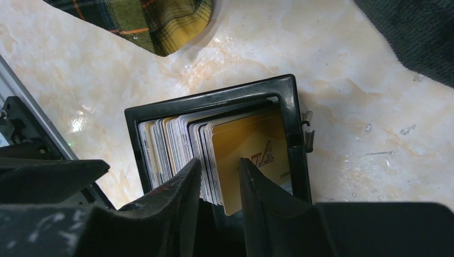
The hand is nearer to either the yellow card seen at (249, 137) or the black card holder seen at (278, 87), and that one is the yellow card.
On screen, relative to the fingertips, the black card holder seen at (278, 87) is higher.
